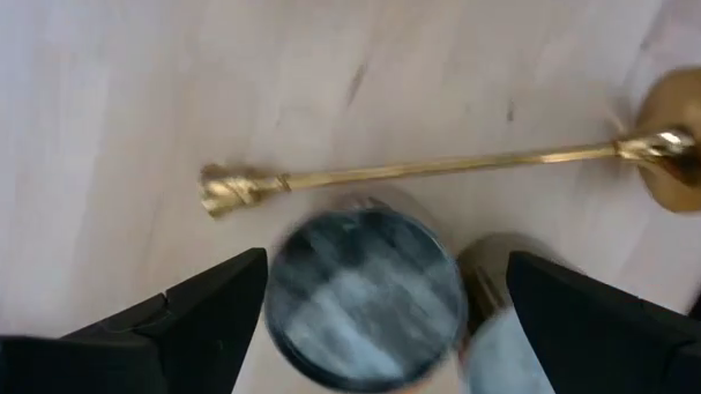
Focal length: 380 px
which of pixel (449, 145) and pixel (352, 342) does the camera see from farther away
Pixel (449, 145) is the farther one.

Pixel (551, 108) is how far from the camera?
The camera is 20.9 centimeters from pixel (551, 108).

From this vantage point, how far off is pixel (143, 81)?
I'd say 22.8 centimeters.

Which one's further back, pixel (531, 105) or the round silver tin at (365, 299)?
Pixel (531, 105), I'd say.

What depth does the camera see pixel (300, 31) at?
Somewhere near 21.4 centimeters.

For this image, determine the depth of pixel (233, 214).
Pixel (233, 214) sits about 23.7 centimeters away.

